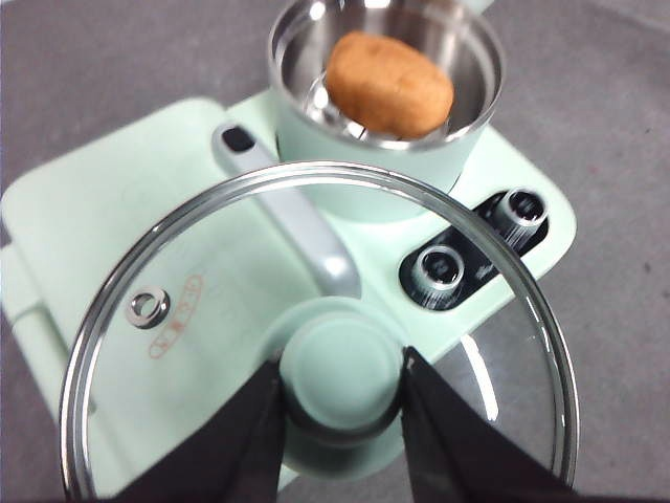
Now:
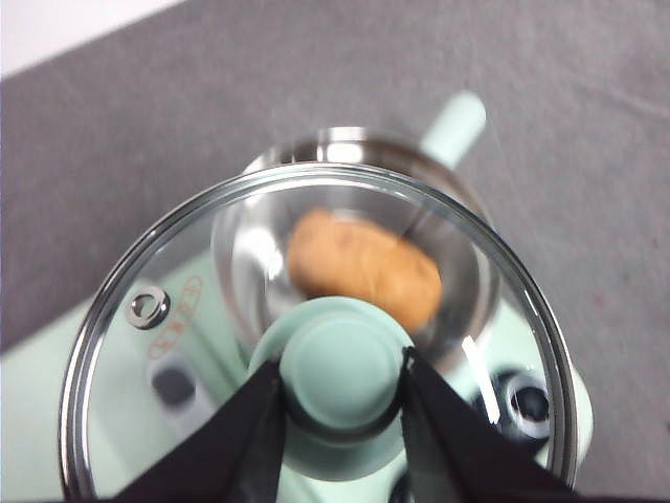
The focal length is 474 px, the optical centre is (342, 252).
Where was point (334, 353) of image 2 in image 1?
moved
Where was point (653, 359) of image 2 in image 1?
[637, 216]
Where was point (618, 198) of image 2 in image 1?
[617, 92]
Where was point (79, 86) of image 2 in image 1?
out of view
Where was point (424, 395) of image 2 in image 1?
on the gripper
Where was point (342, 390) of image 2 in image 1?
moved
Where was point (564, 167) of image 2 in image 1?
[571, 65]
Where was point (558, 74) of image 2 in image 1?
out of view
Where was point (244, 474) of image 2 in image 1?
on the gripper
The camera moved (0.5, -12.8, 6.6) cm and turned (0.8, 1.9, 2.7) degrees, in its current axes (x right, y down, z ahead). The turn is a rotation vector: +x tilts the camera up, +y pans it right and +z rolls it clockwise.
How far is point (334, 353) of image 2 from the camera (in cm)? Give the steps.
Same point in image 1: it moved, so can't triangulate
Estimated depth ≈ 10.7 cm
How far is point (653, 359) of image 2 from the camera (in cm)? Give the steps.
Same point in image 1: (637, 216)
Lens distortion: small
With the camera's turn undone = (637, 216) rotated by (-0.8, -1.9, -2.7) degrees = (614, 210)
Parallax in y = 210 − 359 = -149 px
Pixels from centre = 210 − 252 = -42 px
Depth = (focal length × move down − pixels from centre × move ahead) / parallax = (474 × (-12.8) − (-42) × 6.6) / (-149) = (-6067.2 − (-277.2)) / (-149) = -5790 / (-149) = 38.9 cm
